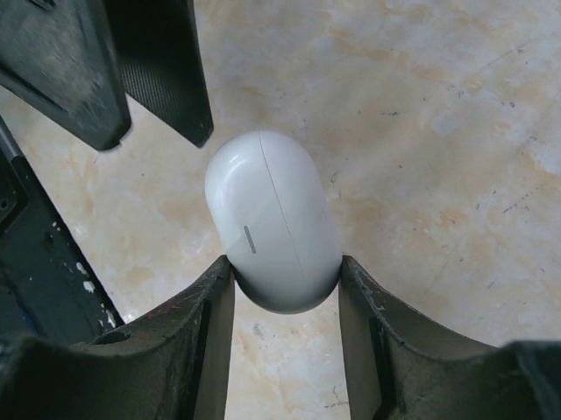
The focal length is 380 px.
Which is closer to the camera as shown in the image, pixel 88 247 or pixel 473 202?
pixel 473 202

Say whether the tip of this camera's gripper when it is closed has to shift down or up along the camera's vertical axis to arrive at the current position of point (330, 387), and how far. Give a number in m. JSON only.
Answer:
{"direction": "down", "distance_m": 0.081}

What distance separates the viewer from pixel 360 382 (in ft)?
0.34

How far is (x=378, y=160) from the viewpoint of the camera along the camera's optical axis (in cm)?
22.7

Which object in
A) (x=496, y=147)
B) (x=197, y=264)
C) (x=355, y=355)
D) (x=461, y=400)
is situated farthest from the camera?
(x=197, y=264)

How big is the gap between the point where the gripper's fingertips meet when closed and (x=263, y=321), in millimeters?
102

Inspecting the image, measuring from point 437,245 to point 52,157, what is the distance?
0.31 meters

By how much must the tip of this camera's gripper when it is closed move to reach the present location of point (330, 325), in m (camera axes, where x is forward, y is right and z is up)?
(0.073, 0.026, -0.047)

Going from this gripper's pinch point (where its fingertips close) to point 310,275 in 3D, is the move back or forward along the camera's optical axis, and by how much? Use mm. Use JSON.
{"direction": "back", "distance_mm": 23}

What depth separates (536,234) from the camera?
7.49 inches

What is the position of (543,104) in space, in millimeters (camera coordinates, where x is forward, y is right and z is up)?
(198, 144, 58)

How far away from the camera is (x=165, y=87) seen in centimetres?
18.1

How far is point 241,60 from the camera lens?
27.4cm

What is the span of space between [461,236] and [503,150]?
53 millimetres

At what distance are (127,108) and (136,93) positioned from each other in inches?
3.51

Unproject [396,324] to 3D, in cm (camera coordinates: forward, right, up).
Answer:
(8.2, 2.6, -2.5)

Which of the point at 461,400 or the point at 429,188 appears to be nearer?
the point at 461,400

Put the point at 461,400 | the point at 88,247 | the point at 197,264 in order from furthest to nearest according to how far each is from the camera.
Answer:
the point at 88,247 > the point at 197,264 > the point at 461,400

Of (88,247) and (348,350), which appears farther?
(88,247)

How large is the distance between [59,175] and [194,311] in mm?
286

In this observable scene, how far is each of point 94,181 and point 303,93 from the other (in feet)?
0.59

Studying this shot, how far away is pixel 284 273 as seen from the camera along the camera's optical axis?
125 mm

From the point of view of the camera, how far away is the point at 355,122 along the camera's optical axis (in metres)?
0.24

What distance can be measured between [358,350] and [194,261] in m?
0.17

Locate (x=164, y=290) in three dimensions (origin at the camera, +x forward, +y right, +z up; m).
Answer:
(0.267, -0.080, -0.056)

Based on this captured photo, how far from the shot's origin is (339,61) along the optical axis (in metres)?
0.25

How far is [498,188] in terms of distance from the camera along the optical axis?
200 mm
